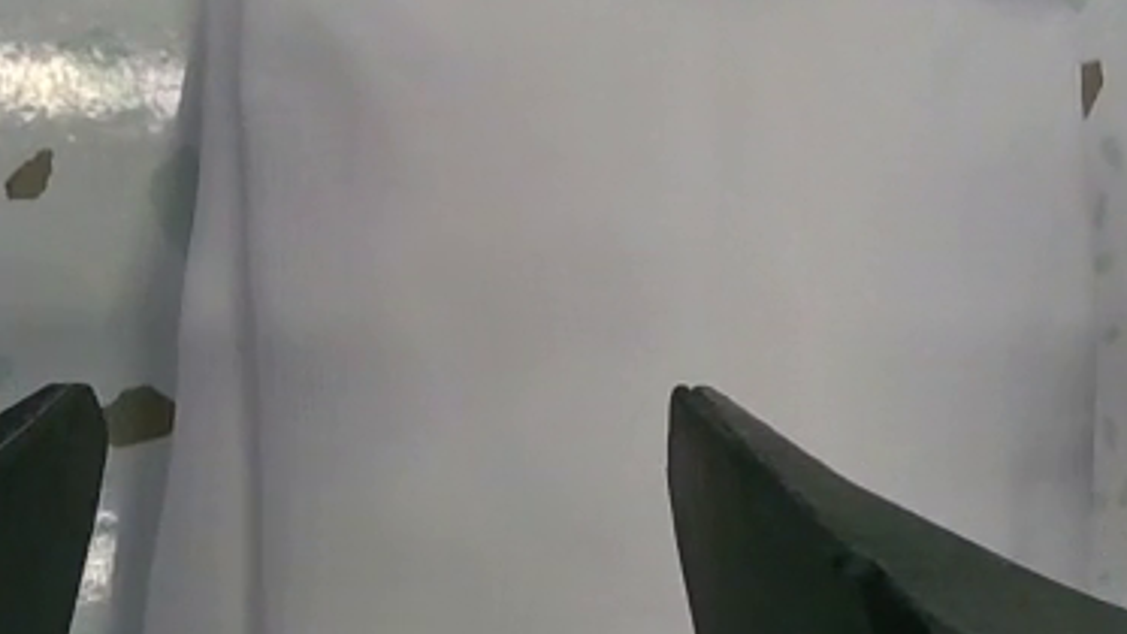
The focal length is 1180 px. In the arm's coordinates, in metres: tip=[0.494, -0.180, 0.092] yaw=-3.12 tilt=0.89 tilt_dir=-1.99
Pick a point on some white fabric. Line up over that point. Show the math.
White fabric: at (536, 173)
Spot straight below the gripper: (219, 332)
Gap right in the picture ≈ 0.061 m
Gap up in the picture ≈ 0.028 m
Picture right, in the arm's axes = (cos(yaw), sin(yaw)) = (cos(-3.12), sin(-3.12)) = (-1.000, -0.022)
Picture up, in the arm's axes = (-sin(yaw), cos(yaw)) = (0.022, -1.000)
Move = gap right × picture right + gap up × picture up = 0.061 × (-1.000, -0.022) + 0.028 × (0.022, -1.000) = (-0.060, -0.029) m
Target = tip + move = (0.494, -0.180) + (-0.060, -0.029) = (0.434, -0.209) m
Length of the move = √((-0.060)² + (-0.029)²) = 0.067 m
Lined up before moving (within 0.02 m)? 0.067 ≥ 0.02, so no
